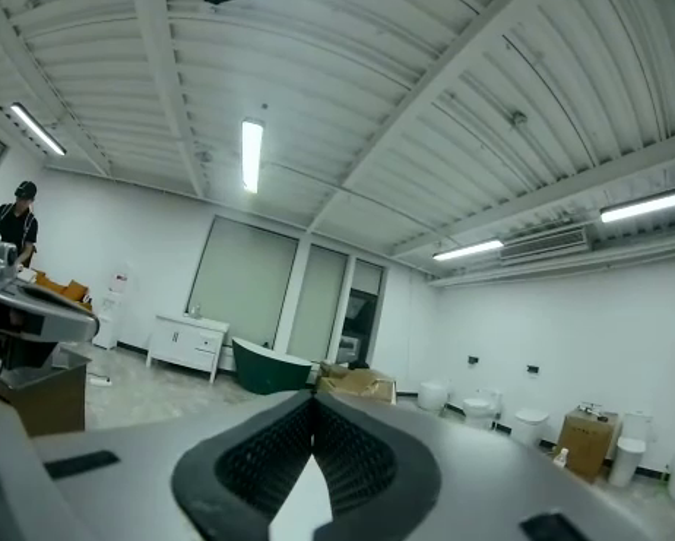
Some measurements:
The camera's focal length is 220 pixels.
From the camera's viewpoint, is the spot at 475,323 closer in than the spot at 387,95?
No
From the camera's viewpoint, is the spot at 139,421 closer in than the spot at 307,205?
Yes
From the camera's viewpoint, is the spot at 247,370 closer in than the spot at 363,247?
Yes
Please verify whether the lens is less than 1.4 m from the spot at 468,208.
No
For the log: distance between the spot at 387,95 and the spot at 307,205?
2.05 m
